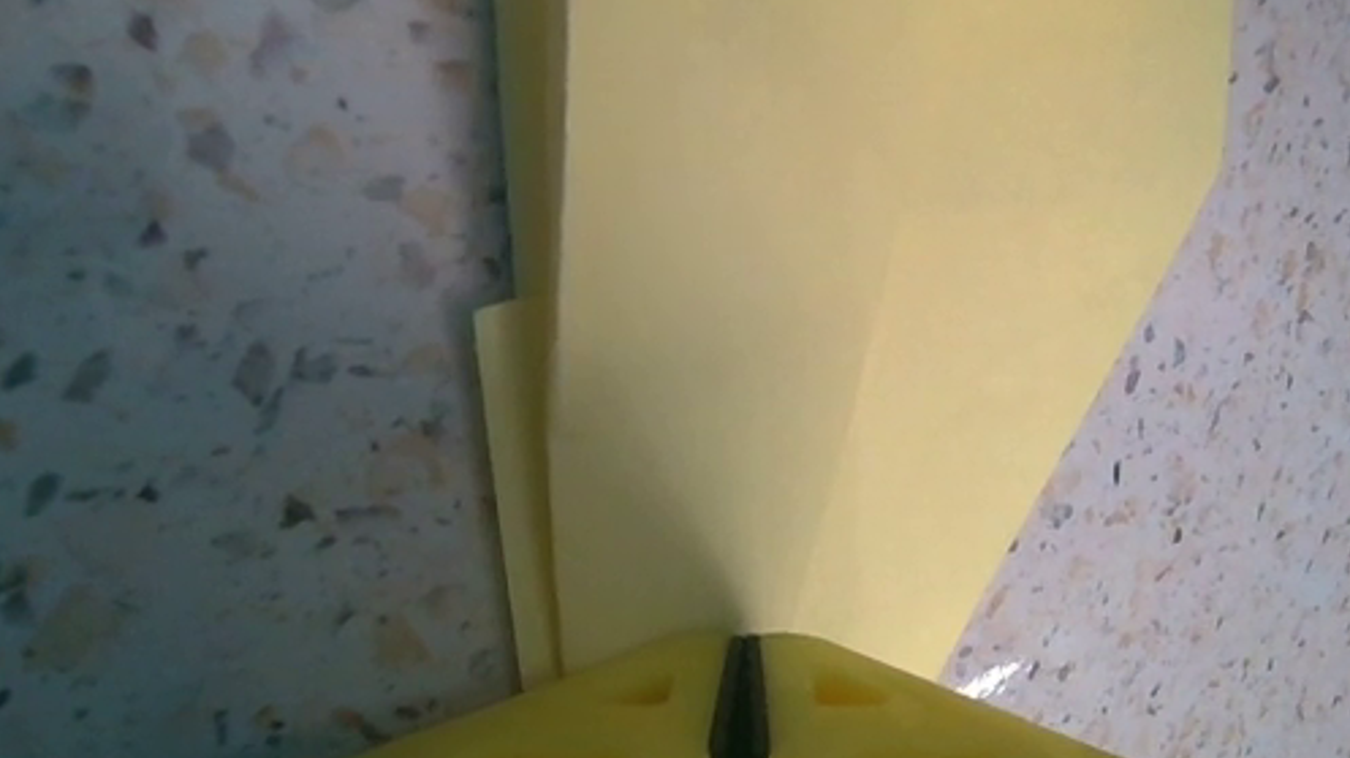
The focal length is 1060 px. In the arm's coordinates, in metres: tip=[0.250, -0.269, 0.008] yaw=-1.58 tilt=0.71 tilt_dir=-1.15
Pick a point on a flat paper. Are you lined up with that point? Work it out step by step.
Flat paper: pixel (859, 137)
Spot straight below the gripper: (725, 678)
Gap right in the image ≈ 0.013 m
Gap up in the image ≈ 0.047 m
Image right, in the arm's axes = (cos(yaw), sin(yaw)) = (cos(-1.58), sin(-1.58)) = (-0.009, -1.000)
Image up, in the arm's axes = (-sin(yaw), cos(yaw)) = (1.000, -0.009)
Move = gap right · image right + gap up · image up = 0.013 · (-0.009, -1.000) + 0.047 · (1.000, -0.009) = (0.047, -0.013) m
New position = tip + move = (0.250, -0.269) + (0.047, -0.013) = (0.297, -0.282) m
Length of the move = √(0.047² + (-0.013)²) = 0.049 m
Lined up (within 0.02 m)? 0.049 ≥ 0.02, so no
